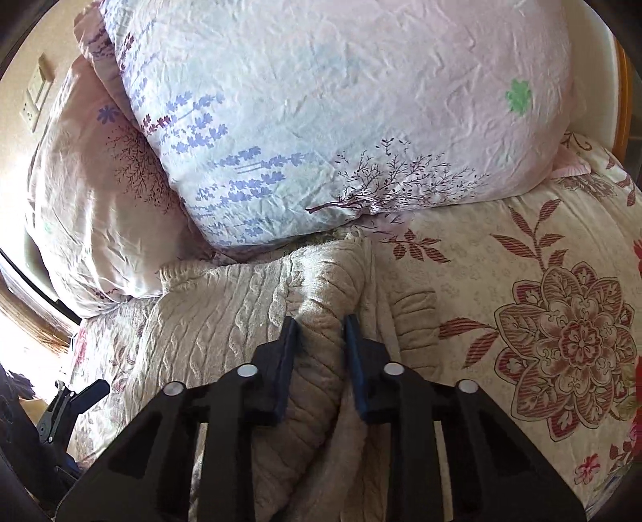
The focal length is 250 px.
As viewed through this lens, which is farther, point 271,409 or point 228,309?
point 228,309

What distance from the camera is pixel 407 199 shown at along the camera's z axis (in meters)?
0.178

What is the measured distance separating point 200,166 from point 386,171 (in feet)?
0.454

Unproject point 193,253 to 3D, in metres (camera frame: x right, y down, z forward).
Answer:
(-0.151, -0.009, 0.267)

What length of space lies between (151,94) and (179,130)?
0.149 ft

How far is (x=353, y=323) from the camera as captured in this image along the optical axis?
112 mm

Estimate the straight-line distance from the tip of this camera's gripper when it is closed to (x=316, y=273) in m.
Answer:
0.032

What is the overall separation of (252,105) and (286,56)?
0.121ft

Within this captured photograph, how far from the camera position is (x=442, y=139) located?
12.2 cm

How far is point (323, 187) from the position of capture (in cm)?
16.8

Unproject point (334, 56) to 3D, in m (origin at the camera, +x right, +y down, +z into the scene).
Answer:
(0.007, -0.102, 0.093)

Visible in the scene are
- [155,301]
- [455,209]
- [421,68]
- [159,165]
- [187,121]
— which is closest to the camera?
[421,68]

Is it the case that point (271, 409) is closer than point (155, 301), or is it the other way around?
point (271, 409)

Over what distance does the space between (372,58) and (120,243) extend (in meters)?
0.285

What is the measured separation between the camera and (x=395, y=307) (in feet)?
0.471

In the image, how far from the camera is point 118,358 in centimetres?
26.4

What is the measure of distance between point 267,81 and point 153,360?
0.660 feet

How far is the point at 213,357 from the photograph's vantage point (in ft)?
0.438

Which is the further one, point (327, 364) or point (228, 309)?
point (228, 309)

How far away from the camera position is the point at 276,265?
183 mm

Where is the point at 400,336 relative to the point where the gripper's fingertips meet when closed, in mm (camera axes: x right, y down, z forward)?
(45, 8, 4)

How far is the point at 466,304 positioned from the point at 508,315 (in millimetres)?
33

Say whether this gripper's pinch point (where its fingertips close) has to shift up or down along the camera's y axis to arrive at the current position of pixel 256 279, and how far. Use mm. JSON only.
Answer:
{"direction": "up", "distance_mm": 23}

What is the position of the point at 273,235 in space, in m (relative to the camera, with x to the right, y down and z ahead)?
(-0.042, -0.023, 0.220)

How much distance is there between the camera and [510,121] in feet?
0.322

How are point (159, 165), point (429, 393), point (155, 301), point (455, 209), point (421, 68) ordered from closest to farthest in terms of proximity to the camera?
point (429, 393)
point (421, 68)
point (455, 209)
point (159, 165)
point (155, 301)

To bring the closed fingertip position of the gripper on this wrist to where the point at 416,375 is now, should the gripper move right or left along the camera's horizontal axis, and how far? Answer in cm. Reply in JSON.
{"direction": "right", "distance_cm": 3.1}
